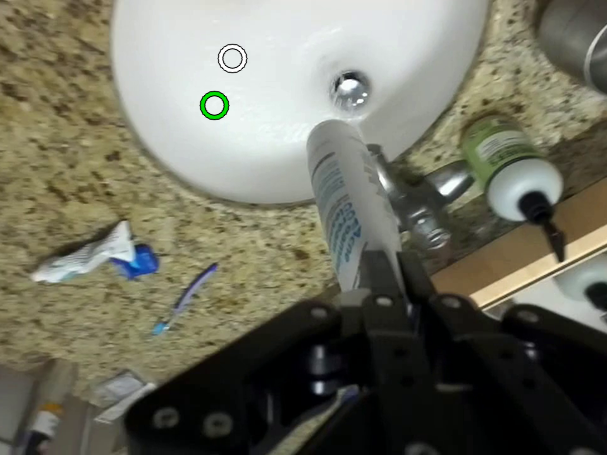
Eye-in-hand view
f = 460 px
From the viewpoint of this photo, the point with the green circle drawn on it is 52.5 cm away.
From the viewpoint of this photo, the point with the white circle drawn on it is 48.8 cm away.
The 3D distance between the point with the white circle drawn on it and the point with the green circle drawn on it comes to 6.0 cm.
